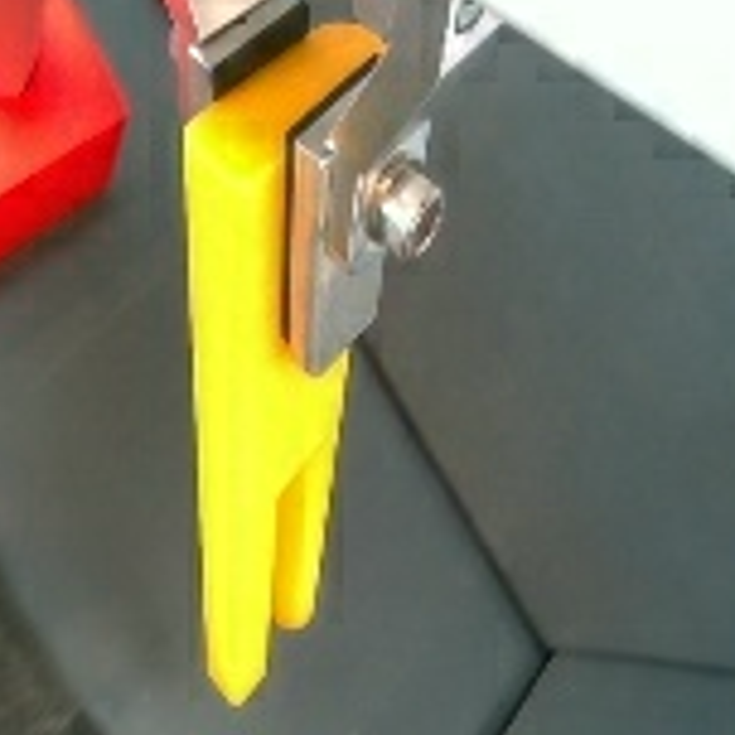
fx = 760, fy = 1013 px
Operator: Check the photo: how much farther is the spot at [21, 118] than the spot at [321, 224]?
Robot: ~18.1 centimetres
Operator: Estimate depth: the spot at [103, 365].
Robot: ~34.9 centimetres
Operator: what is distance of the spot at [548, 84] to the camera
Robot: ~38.5 centimetres
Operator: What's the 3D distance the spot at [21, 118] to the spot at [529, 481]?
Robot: ~28.2 centimetres
